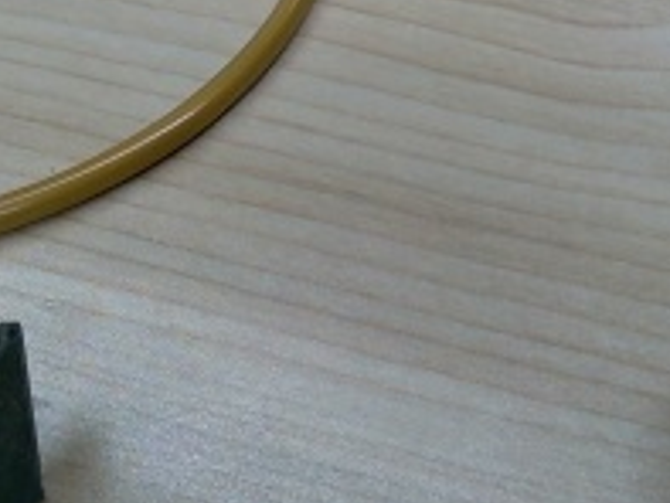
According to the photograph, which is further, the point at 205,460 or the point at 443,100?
the point at 443,100

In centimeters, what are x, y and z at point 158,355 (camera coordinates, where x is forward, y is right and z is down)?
(9.4, -2.3, 1.3)

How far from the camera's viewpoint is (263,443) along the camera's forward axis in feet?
0.290

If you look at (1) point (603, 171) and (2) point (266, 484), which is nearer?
(2) point (266, 484)

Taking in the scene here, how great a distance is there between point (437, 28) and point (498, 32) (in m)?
0.010

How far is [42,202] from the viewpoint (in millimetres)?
101

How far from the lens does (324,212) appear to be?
106mm

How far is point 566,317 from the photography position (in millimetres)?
98

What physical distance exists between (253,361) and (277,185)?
0.091ft

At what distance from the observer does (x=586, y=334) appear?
9.7 cm

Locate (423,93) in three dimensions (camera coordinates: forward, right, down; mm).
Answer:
(118, 14, -25)

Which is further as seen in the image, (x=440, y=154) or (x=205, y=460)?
(x=440, y=154)

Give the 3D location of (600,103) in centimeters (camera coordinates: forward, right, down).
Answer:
(11.7, 4.1, -2.3)

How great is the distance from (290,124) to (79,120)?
0.105 ft

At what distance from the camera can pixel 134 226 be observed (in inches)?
4.10

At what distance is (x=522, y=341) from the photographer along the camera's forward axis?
0.315 ft

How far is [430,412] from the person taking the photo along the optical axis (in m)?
0.091

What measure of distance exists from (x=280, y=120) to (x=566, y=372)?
56 mm

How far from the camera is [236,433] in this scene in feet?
0.292
